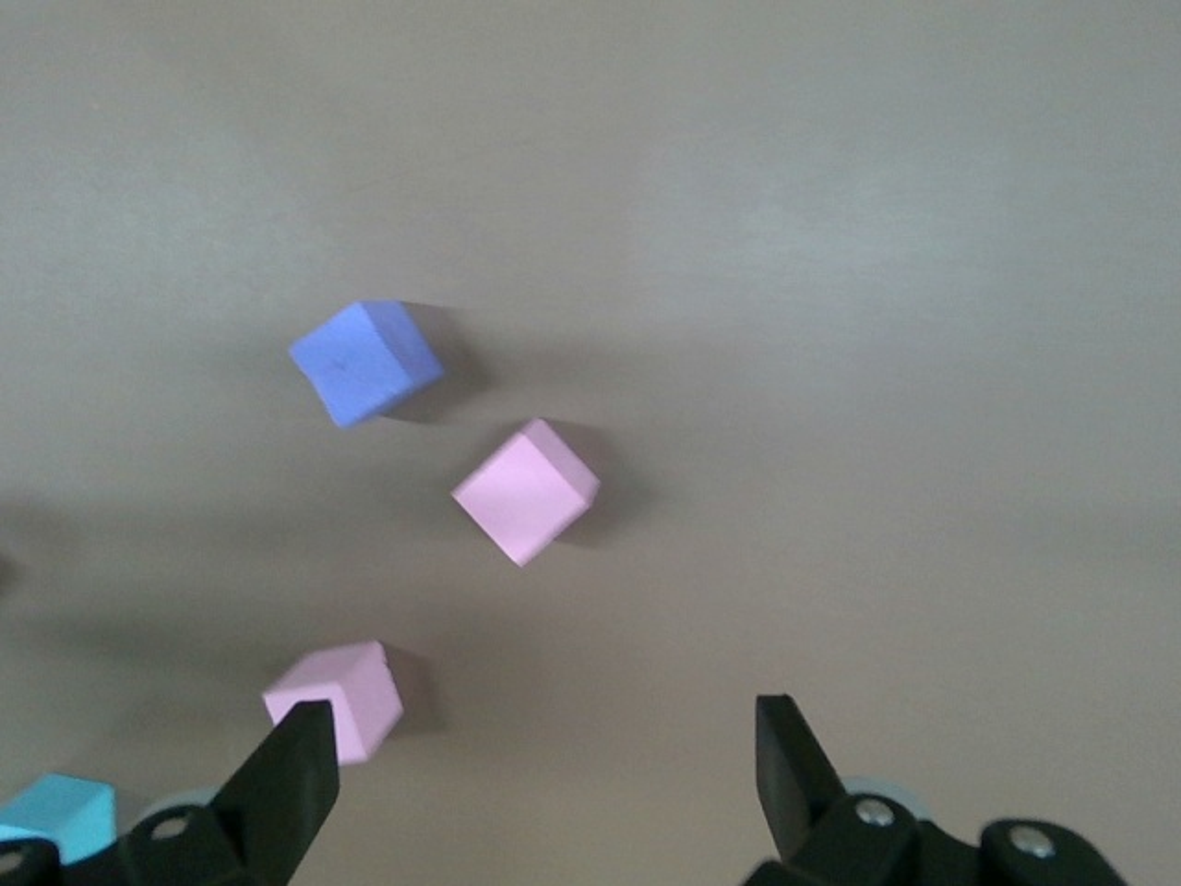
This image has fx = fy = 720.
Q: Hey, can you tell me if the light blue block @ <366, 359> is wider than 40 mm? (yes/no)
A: yes
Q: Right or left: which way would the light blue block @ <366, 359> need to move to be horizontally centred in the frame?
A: right
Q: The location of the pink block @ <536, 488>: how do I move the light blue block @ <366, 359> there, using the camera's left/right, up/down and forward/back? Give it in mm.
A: right 101, down 78, forward 7
